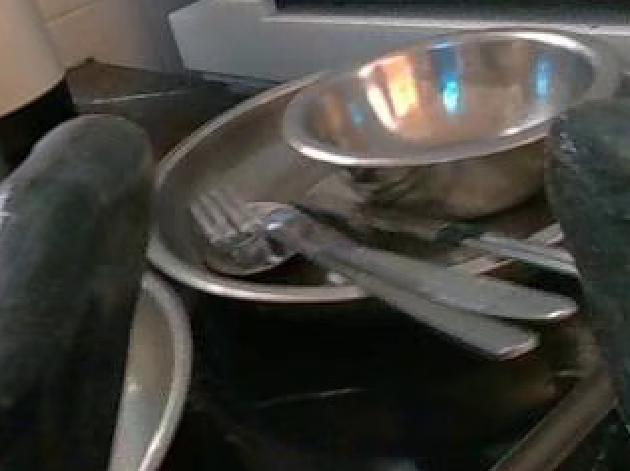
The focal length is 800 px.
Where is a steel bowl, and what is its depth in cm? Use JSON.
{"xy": [438, 125], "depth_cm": 32.1}
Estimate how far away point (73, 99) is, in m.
0.575
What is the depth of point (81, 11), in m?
0.662
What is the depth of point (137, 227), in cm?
8.1
